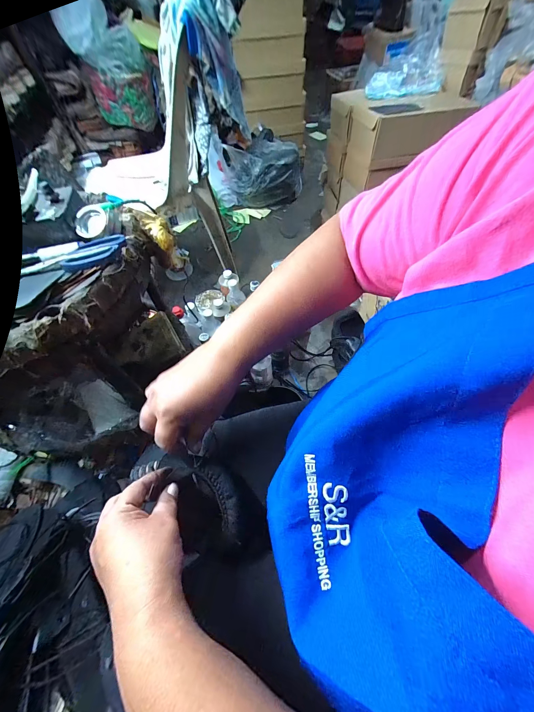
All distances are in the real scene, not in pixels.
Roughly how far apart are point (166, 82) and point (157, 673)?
40.83 inches

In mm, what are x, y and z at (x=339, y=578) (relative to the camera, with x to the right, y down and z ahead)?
(45, 139, 167)

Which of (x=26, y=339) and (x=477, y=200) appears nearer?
(x=477, y=200)

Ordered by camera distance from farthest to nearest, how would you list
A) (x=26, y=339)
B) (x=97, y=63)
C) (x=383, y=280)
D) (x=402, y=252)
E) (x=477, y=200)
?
(x=97, y=63) → (x=26, y=339) → (x=383, y=280) → (x=402, y=252) → (x=477, y=200)

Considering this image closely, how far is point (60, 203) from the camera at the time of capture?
388mm

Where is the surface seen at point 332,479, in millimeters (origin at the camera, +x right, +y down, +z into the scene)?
(43, 81, 176)

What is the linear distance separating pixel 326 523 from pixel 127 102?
175.9 cm

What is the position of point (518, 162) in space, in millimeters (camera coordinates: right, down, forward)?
(130, -100, 137)

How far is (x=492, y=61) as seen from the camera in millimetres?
754

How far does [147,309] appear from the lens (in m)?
0.691

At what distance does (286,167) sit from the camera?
4.416ft

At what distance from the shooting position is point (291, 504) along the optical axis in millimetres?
178

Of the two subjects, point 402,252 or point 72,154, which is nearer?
point 402,252

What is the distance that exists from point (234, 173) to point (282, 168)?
0.240m

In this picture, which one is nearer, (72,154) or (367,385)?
(367,385)

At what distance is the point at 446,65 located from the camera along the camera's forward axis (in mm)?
866

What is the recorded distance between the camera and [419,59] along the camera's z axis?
924 millimetres

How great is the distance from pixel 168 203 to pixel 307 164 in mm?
1204

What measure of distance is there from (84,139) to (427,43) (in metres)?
1.472

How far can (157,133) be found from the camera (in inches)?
52.75

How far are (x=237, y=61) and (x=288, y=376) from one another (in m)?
1.444

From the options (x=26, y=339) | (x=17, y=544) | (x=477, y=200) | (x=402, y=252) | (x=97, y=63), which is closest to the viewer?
(x=477, y=200)

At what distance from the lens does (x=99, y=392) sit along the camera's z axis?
47.8 cm
